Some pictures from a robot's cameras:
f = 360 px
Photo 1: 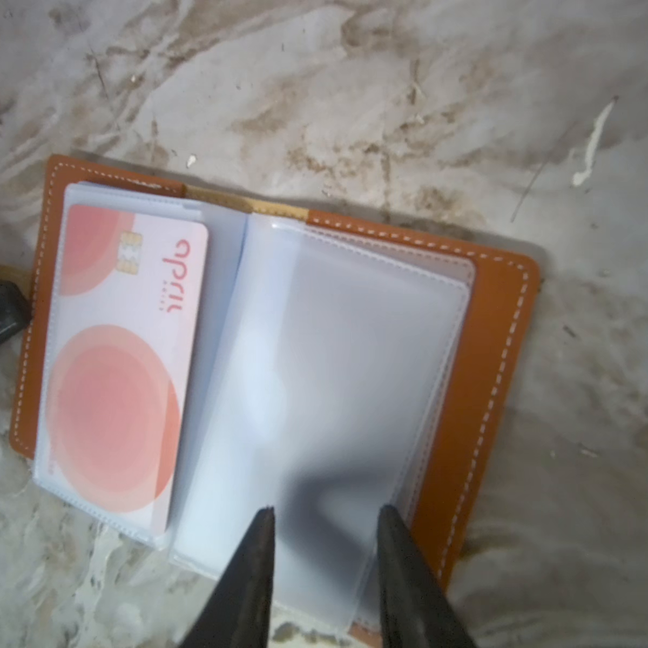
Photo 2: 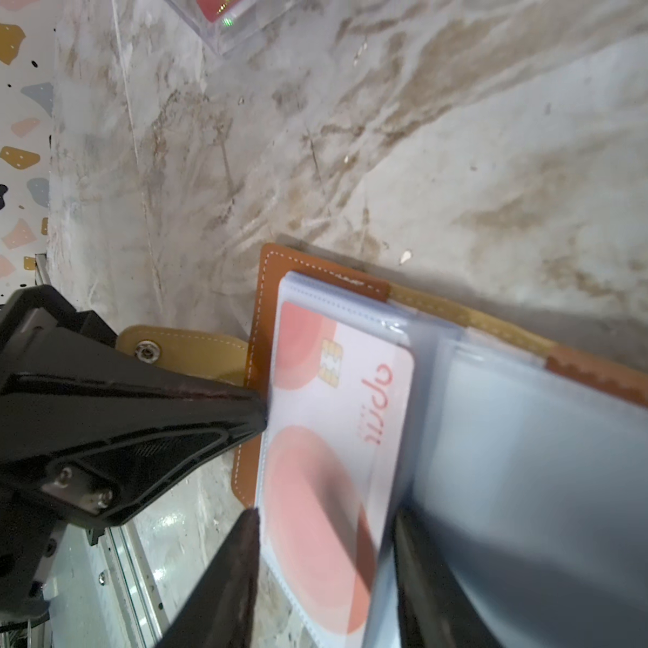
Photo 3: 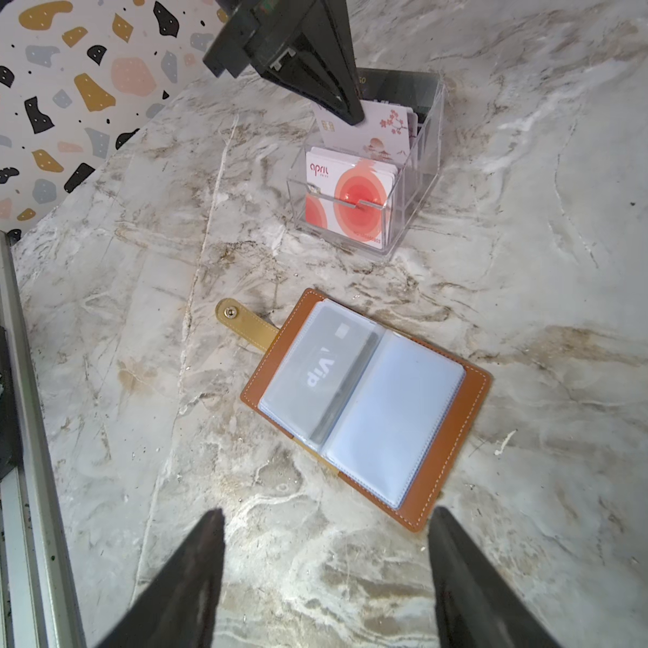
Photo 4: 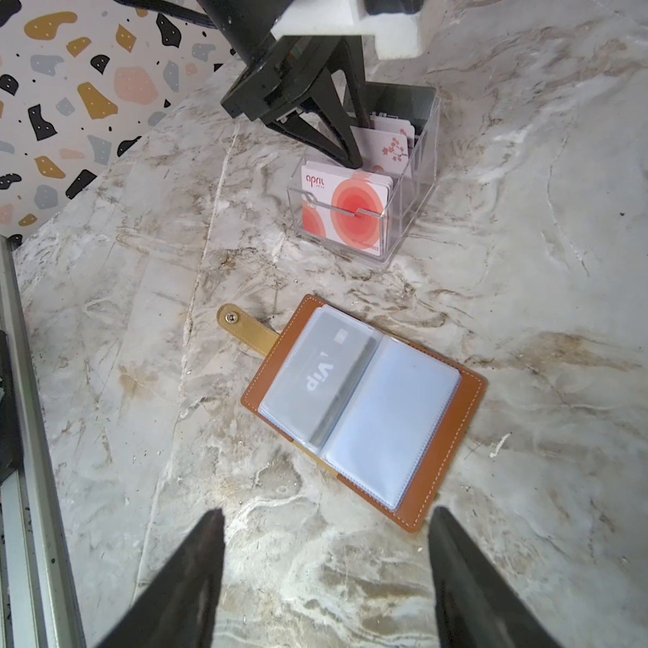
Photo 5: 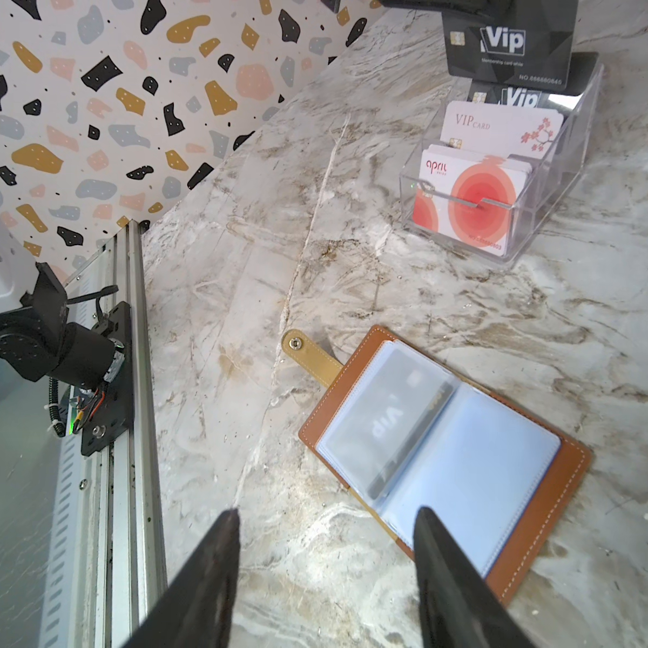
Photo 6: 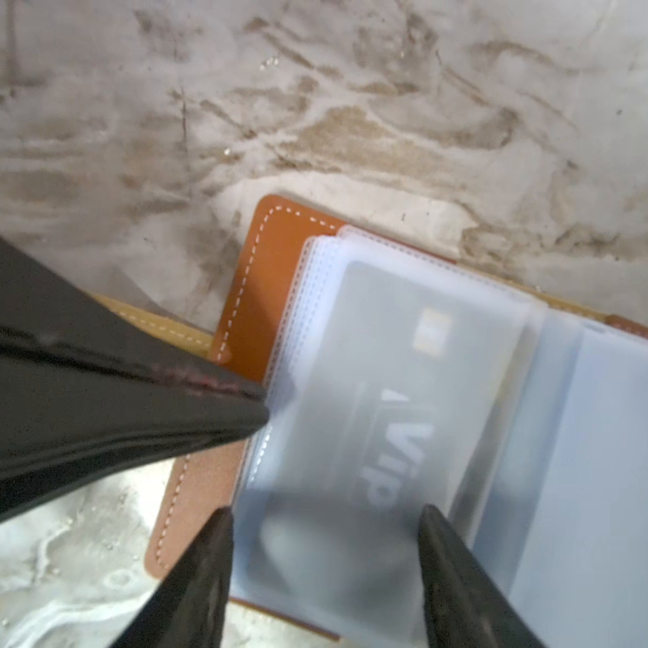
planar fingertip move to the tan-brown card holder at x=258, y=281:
left by 2 centimeters / up by 5 centimeters
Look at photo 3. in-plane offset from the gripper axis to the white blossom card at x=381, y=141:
right by 5 centimeters / up by 8 centimeters
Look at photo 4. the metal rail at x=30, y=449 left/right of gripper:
left
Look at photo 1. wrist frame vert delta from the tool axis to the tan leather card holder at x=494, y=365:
up by 4 centimeters
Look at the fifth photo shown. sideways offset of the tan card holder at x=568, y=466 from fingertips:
right by 13 centimeters
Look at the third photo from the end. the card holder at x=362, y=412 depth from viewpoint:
25 centimeters
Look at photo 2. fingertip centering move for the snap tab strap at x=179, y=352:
left by 6 centimeters / up by 1 centimeter
